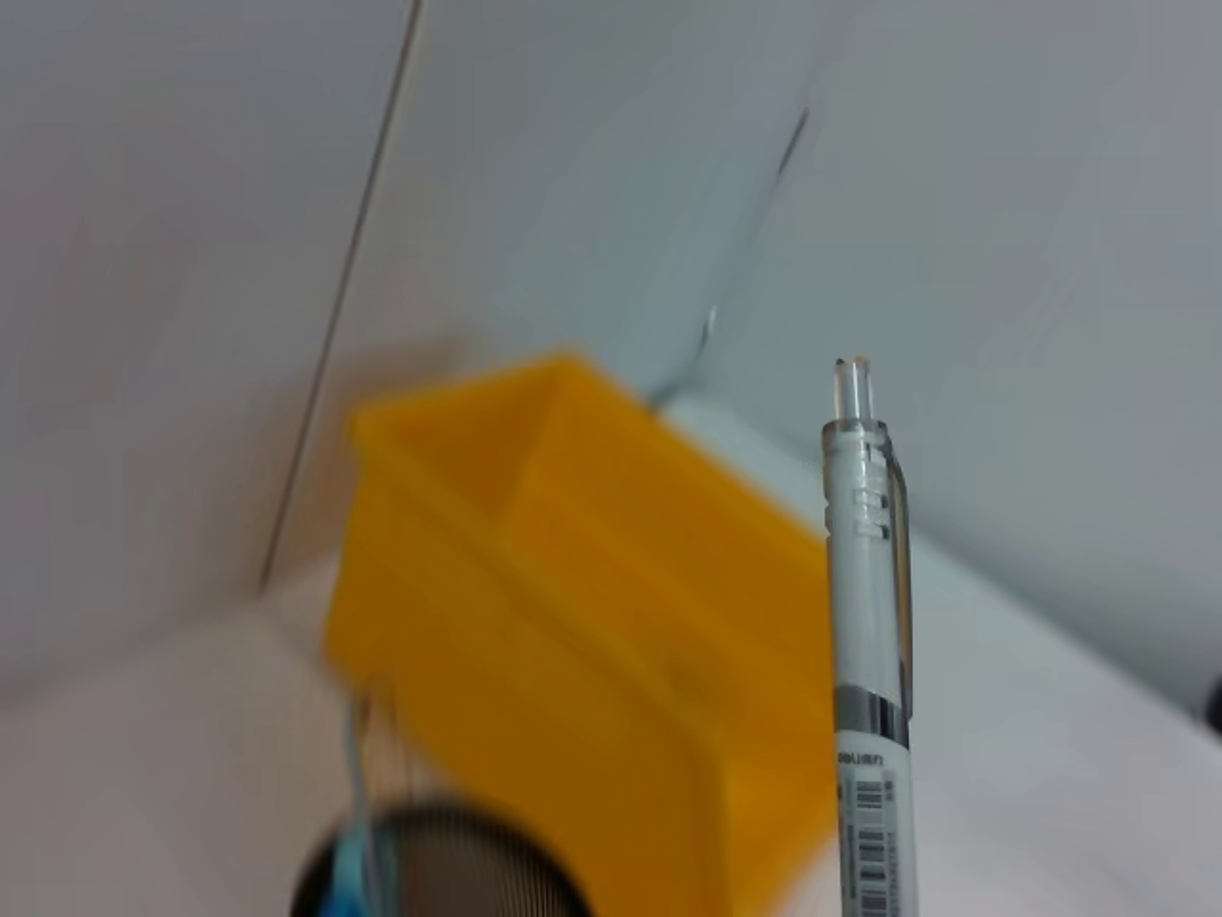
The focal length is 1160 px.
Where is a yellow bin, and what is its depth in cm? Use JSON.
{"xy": [587, 619], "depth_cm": 39.1}
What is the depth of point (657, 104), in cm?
57.7
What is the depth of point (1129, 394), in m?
0.70
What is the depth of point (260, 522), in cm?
49.1
